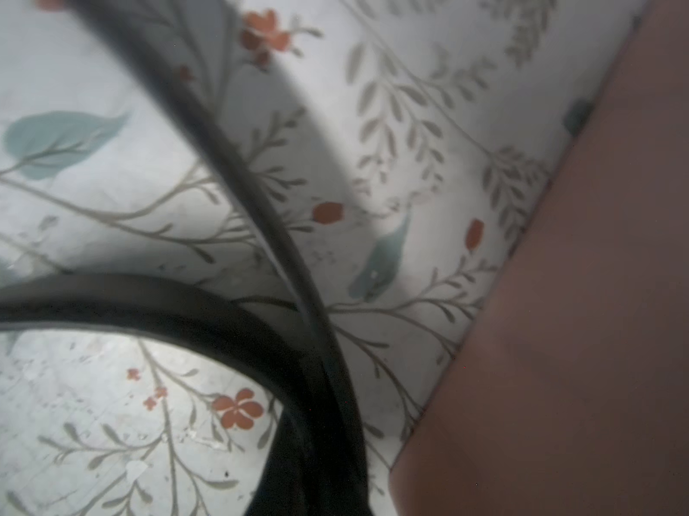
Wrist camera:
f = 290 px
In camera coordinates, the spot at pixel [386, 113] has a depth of 9 centimeters.
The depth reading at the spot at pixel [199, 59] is 7 centimeters.
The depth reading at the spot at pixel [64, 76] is 7 centimeters.
